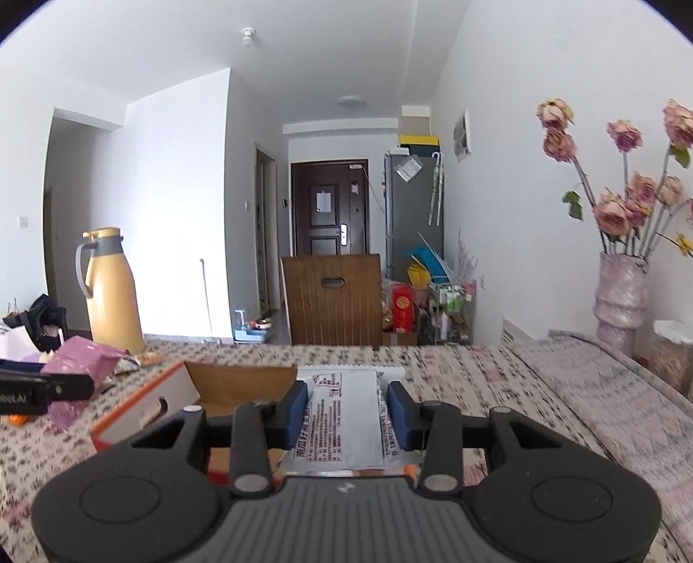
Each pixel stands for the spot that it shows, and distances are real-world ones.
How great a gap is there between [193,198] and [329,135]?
2.635 meters

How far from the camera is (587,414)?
1.177 ft

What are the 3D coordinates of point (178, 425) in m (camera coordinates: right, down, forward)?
(-0.047, 0.031, 0.077)

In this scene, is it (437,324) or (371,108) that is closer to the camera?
(437,324)

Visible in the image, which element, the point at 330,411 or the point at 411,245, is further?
the point at 411,245

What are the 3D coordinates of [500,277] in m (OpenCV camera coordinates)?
(0.812, -0.188, 1.580)

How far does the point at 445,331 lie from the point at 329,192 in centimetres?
332.3

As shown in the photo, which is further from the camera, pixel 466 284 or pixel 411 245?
pixel 411 245

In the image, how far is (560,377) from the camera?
18.98 inches

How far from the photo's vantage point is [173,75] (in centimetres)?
214.7

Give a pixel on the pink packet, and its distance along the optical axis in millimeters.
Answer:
(83,359), 182 millimeters

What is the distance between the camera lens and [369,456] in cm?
10.8

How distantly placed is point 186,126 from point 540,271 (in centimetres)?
313.0

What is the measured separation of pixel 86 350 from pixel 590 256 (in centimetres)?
111.8

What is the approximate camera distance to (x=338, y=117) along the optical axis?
3921 mm

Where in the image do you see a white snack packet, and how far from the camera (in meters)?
(347, 415), 0.121 meters

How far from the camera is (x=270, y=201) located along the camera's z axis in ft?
13.043

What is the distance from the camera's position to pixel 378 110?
3.674 meters

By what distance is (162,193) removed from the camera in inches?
102.56
